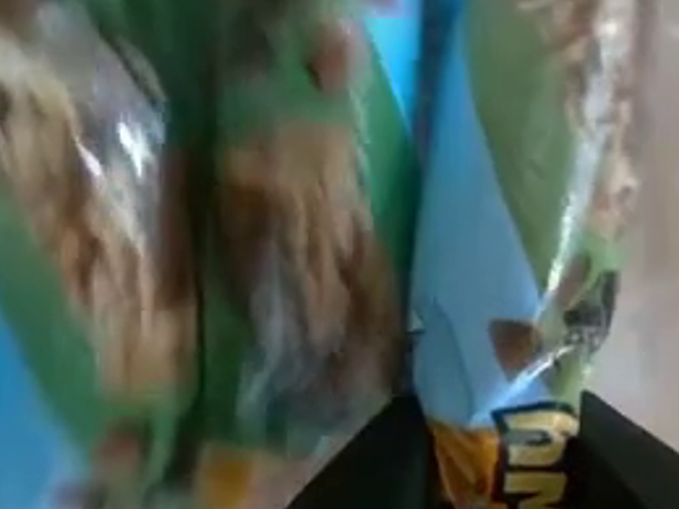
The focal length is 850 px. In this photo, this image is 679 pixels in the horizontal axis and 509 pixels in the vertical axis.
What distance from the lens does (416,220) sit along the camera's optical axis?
3.83 inches

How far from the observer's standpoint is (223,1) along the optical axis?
0.331 ft

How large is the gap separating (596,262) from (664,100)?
0.050m

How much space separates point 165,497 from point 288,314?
3.3 centimetres

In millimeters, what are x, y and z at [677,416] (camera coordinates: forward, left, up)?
(140, -58, -28)

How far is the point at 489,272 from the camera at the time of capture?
0.290ft

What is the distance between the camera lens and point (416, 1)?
9.5cm

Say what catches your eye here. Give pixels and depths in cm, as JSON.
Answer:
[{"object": "tan-green bar", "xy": [544, 121], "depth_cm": 8.9}]

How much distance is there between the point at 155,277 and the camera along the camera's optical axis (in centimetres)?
10.6

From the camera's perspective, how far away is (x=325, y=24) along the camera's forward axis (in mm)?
92

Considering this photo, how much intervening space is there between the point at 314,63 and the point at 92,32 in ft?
0.092

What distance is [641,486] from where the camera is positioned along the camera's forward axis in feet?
0.242

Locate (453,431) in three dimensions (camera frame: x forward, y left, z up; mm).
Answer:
(88, -12, -19)

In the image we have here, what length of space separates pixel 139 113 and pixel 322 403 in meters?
0.041

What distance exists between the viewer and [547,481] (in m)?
0.085

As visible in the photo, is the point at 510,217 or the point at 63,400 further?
the point at 63,400
